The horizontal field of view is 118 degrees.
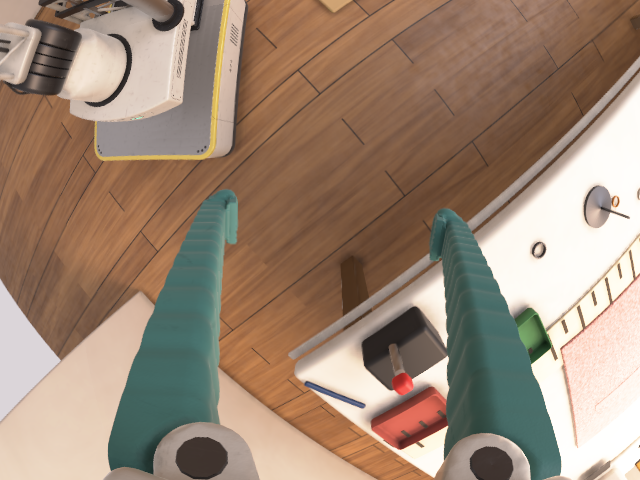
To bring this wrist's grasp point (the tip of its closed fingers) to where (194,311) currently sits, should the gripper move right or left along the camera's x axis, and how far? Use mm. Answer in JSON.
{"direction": "left", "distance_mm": 57}

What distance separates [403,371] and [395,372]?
0.012 m

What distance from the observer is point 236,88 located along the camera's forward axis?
1.008 m

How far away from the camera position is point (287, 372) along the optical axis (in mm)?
1477

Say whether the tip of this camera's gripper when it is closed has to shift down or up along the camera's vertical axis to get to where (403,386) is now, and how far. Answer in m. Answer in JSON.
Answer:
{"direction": "down", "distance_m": 0.216}

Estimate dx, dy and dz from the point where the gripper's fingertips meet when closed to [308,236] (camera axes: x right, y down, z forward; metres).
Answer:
(-0.062, 0.005, 0.958)

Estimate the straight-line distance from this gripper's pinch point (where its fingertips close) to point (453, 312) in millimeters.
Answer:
179

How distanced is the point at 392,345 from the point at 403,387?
0.317ft

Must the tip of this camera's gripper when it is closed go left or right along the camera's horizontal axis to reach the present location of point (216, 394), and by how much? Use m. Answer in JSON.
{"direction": "left", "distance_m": 0.049}

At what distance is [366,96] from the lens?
3.564 feet

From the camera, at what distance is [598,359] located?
558 millimetres

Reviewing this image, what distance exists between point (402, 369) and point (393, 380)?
0.085 feet

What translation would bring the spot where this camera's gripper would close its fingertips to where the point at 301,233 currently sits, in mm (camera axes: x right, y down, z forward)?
(-90, -8, 956)

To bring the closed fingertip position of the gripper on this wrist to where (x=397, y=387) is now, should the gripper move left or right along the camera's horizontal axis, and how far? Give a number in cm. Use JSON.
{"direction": "right", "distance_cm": 9.0}

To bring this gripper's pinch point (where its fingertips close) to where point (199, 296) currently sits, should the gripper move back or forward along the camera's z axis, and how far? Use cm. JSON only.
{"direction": "back", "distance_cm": 19.7}

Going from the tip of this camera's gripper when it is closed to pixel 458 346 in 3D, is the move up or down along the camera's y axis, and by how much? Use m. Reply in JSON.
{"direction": "down", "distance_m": 0.059}

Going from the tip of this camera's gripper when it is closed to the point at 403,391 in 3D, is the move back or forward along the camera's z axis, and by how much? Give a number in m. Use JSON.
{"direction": "forward", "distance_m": 0.075}

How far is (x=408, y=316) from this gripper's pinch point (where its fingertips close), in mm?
296

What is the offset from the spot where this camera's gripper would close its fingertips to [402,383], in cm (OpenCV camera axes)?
(9.6, 21.2, 7.4)

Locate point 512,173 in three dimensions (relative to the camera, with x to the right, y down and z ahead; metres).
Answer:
(0.830, -0.287, 1.136)
